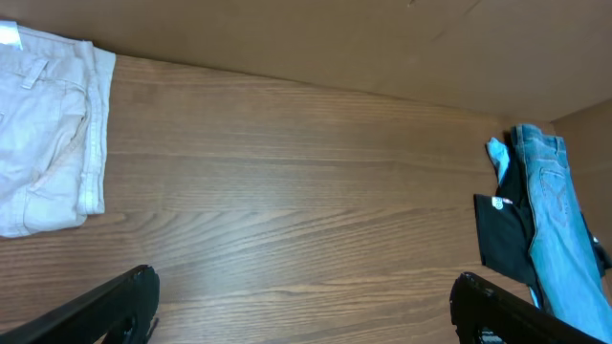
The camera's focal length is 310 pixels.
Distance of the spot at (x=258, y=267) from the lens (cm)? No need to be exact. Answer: Close to 48 centimeters.
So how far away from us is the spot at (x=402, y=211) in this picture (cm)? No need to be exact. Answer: Roughly 62 centimeters from the viewpoint.
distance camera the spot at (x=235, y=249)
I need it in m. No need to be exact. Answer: The depth is 0.48 meters.
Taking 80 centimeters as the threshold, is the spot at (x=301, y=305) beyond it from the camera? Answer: no
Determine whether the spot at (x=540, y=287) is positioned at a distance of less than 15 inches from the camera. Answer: no
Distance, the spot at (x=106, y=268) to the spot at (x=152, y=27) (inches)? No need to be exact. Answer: Roughly 14 inches in a straight line.
